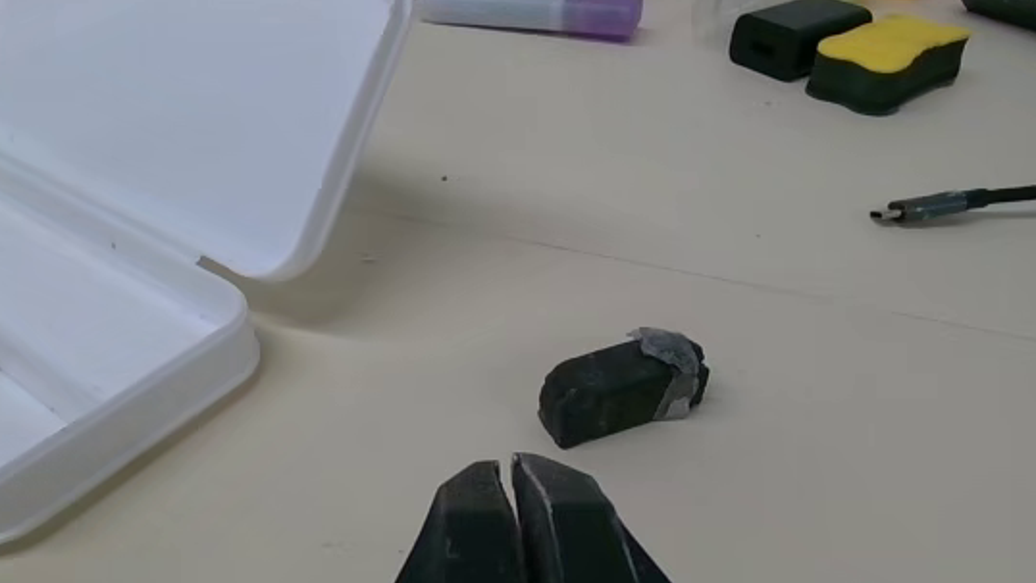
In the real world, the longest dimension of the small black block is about 4.2 cm.
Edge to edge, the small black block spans 2.1 cm.
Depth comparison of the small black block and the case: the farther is the case.
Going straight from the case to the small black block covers 17.7 cm.
